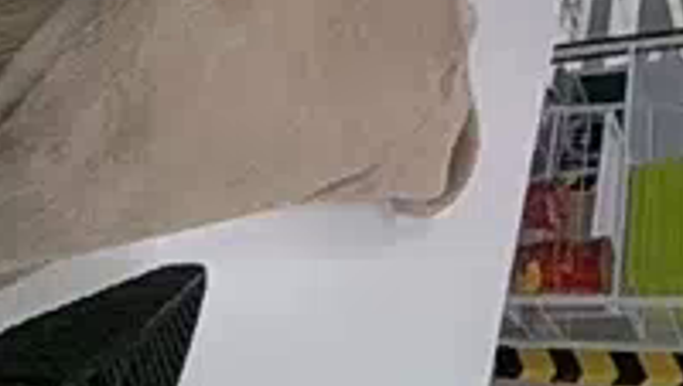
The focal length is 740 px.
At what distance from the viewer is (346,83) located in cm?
30.8

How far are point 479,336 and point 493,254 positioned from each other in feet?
0.214

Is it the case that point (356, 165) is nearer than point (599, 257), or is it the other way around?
point (356, 165)

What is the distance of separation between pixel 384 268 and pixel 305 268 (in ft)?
0.237

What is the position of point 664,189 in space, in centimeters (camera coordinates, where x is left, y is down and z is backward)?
(-71.9, -0.3, -156.6)

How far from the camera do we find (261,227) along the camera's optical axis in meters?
0.361

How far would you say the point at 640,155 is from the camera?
219.3 centimetres

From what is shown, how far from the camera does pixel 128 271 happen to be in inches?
11.81

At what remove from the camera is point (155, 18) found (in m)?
0.238

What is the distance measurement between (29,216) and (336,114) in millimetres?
122

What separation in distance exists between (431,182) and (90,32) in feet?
0.752

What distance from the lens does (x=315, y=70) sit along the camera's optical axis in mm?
295

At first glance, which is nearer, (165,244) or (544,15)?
(165,244)

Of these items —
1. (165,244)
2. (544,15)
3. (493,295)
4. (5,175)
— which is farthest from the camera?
(544,15)

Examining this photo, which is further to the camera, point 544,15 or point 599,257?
point 599,257

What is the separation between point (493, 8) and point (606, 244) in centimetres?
118.6

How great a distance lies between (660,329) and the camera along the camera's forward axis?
1.553 m

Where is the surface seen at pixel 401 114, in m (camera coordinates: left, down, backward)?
(-0.028, -0.036, -0.338)

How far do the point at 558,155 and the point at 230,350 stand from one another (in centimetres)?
225.9

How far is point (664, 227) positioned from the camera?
59.33 inches

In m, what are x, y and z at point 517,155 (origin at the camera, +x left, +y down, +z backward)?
(-0.153, -0.032, -0.627)

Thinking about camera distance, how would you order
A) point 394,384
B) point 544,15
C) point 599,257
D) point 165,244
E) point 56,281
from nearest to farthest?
point 56,281 → point 165,244 → point 394,384 → point 544,15 → point 599,257

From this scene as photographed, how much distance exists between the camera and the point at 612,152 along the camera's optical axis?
2135 millimetres
